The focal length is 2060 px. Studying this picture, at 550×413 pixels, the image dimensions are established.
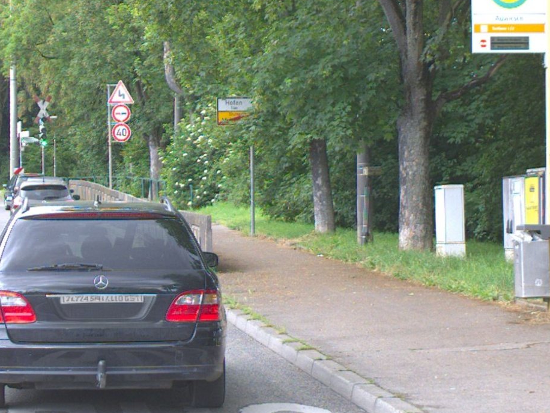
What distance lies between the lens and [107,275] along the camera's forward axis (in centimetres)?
1305

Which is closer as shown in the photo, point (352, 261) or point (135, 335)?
point (135, 335)

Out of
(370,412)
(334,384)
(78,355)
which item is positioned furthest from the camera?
(334,384)

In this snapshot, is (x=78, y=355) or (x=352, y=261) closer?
(x=78, y=355)

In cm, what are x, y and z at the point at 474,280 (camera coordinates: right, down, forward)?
(253, 93, 2625)

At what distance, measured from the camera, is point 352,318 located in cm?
2197

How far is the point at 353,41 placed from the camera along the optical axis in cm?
3203

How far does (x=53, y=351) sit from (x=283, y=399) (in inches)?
115

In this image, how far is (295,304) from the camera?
2466cm

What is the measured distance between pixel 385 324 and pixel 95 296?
27.2ft

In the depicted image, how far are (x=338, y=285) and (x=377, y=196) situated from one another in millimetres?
16149

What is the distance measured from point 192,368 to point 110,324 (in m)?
0.60

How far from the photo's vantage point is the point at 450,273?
28350 millimetres

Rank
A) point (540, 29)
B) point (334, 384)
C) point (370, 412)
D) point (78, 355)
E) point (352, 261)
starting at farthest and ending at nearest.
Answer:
point (352, 261) > point (540, 29) > point (334, 384) > point (370, 412) > point (78, 355)

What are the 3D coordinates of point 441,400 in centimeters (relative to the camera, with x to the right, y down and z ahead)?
(114, 132, 1420)

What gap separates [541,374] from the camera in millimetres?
15657

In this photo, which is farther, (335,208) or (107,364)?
(335,208)

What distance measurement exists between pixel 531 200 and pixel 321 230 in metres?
13.5

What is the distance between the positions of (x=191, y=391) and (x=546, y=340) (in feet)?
19.4

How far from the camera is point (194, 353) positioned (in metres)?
13.1

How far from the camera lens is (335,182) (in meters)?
42.1

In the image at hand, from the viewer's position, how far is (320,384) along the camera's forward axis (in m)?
16.7

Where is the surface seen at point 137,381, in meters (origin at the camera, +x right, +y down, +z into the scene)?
(-0.87, 1.10, 13.02)
